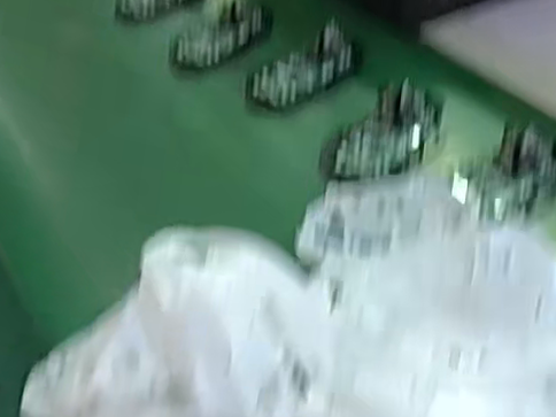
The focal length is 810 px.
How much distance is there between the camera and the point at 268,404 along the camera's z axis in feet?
1.176

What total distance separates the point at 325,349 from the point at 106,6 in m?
0.607

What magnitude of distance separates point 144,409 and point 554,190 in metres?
0.304

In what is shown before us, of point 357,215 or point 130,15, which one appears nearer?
point 357,215

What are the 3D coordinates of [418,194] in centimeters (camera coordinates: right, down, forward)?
(9.0, -0.9, 51.2)

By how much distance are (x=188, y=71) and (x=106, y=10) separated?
0.177 m

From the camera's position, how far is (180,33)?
2.558ft

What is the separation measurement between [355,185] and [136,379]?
20.9 centimetres

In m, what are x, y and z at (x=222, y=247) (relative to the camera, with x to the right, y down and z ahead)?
(-0.025, 0.018, 0.392)

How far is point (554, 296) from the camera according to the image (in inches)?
13.50

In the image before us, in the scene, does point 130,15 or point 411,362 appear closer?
point 411,362

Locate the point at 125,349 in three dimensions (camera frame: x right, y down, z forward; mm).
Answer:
(-67, 63, 385)

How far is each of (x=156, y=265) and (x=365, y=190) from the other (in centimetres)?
18.0

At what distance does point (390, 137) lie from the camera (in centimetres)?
60.1

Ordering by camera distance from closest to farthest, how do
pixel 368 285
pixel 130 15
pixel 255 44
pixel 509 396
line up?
pixel 509 396, pixel 368 285, pixel 255 44, pixel 130 15

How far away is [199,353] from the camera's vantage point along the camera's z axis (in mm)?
362

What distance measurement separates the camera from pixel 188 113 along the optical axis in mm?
752

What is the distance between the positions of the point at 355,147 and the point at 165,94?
0.782 feet

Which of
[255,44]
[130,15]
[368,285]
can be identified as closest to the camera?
[368,285]

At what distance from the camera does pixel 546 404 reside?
1.082 ft

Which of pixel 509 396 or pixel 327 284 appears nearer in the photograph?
pixel 509 396

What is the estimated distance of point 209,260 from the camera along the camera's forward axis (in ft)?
1.261

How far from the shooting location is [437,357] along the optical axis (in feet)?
1.135
